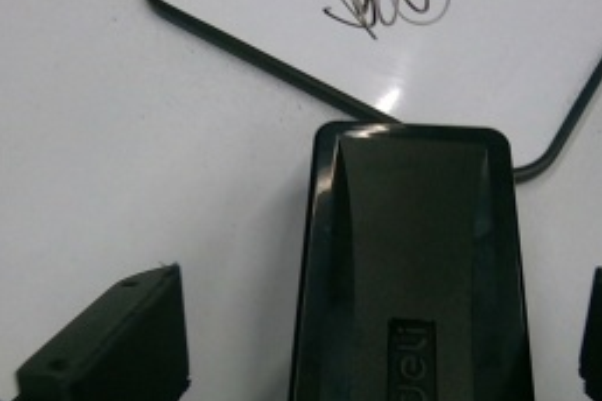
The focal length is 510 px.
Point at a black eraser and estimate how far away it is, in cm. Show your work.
Pixel: (411, 357)
Opposite edges: (297, 332), (526, 332)
Size in the image = 526 - 297 = 229 px
True size ≈ 4.8 cm
Distance from the camera = focal length * true size / size in the image = 510 * 4.8 / 229 = 10.7 cm
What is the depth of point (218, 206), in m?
0.15
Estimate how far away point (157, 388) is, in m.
0.08
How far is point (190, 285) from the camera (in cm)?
14.4
